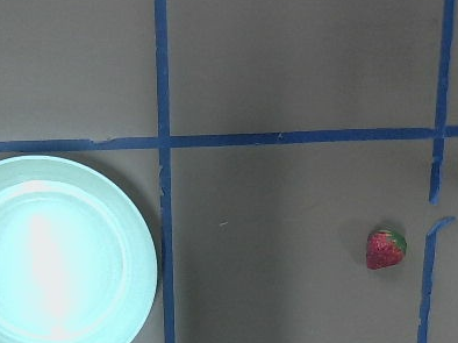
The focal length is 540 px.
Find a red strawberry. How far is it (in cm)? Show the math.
Position in the image: (386, 245)
Edge pixels: (386, 229), (386, 266)
Size in pixels = 266 - 229 = 37 px
Real size ≈ 3.2 cm
Distance from the camera = focal length * real size / size in pixels = 540 * 3.2 / 37 = 46.7 cm
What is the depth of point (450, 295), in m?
0.503
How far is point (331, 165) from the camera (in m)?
0.474
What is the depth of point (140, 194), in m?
0.475
